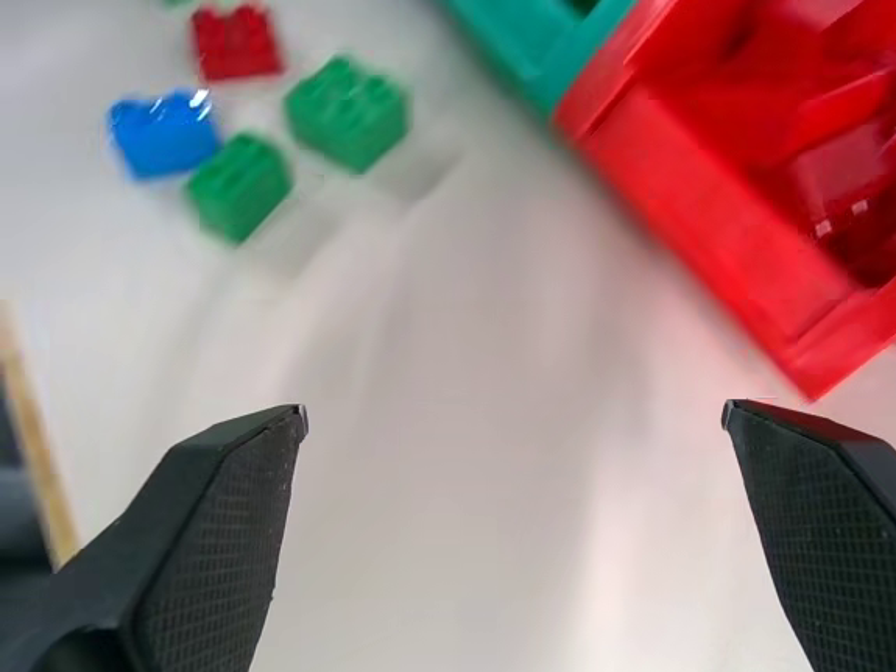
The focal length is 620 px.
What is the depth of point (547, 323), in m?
0.214
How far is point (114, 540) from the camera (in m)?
0.062
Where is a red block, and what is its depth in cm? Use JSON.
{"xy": [234, 42], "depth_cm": 24.7}
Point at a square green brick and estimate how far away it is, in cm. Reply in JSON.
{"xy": [348, 113], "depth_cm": 22.3}
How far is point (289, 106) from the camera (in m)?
0.227
